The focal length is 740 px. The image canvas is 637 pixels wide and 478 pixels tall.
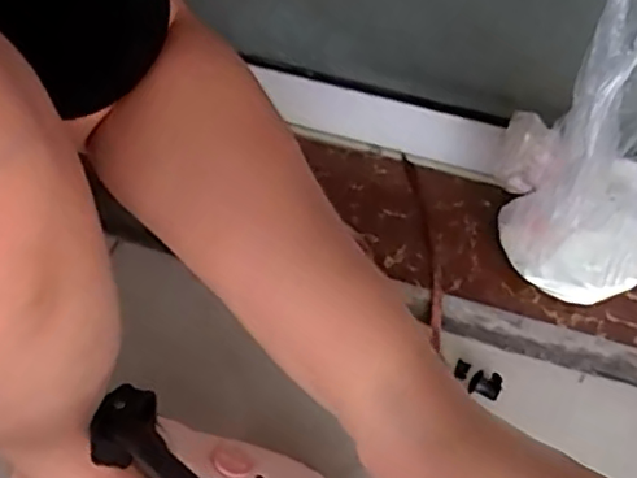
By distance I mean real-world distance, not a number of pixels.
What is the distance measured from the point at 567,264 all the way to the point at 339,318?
0.33 metres

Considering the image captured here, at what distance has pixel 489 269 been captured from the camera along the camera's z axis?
611 millimetres

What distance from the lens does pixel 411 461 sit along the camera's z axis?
9.26 inches

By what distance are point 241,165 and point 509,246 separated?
330mm

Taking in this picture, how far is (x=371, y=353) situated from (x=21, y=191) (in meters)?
0.13

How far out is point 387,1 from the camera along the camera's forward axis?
1.890 ft

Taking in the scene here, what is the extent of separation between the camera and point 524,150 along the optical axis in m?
0.54

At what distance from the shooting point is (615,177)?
60.1 cm

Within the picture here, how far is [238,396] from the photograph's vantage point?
58.1 cm

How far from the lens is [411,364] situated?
26.1cm

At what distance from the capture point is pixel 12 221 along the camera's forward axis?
7.58 inches

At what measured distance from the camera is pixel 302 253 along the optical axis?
294 mm

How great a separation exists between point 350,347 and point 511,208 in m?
0.34

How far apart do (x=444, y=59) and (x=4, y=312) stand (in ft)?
1.53

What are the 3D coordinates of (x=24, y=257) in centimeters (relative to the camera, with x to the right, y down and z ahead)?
(-7.4, 0.6, 20.0)

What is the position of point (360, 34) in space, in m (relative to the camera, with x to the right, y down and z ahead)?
(0.037, -0.163, 0.613)

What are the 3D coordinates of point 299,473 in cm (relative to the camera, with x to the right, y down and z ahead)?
(-1.3, 17.4, 53.6)

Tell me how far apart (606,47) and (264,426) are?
362 mm
